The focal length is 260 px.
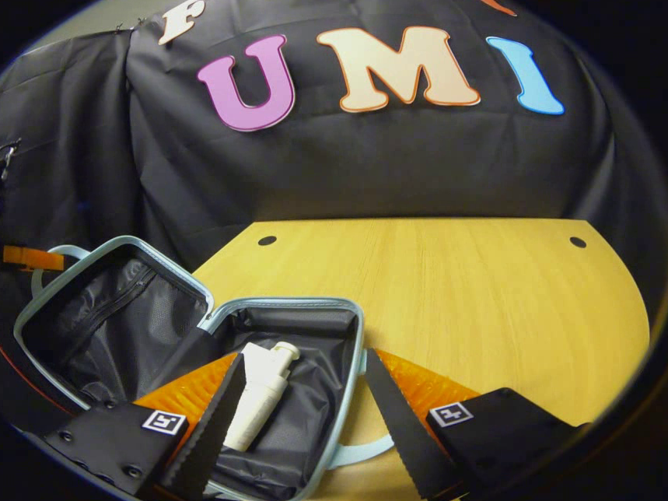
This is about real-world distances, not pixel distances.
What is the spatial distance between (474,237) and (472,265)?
143 millimetres

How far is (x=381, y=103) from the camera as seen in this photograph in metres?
0.55

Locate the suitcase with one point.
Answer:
[162, 343]

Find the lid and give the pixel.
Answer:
(104, 318)

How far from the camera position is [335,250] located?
2.075ft

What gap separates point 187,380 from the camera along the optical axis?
0.10m

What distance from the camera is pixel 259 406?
0.758 feet

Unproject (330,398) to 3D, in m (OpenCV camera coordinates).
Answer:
(0.003, 0.218, 0.272)

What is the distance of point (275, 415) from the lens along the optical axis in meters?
0.25

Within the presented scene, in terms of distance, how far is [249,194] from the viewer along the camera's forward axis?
0.80 metres

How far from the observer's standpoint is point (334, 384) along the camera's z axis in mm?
293

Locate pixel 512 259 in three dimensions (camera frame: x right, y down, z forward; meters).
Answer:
(0.434, 0.024, 0.489)

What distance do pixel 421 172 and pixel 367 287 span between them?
0.41 meters

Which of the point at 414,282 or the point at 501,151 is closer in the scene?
the point at 414,282

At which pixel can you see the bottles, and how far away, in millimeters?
(260, 393), 248 millimeters

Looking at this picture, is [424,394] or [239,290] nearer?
[424,394]

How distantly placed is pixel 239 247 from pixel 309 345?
47.5 cm

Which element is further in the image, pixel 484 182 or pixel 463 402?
pixel 484 182

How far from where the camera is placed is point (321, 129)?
2.052ft

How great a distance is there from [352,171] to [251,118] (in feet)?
1.18
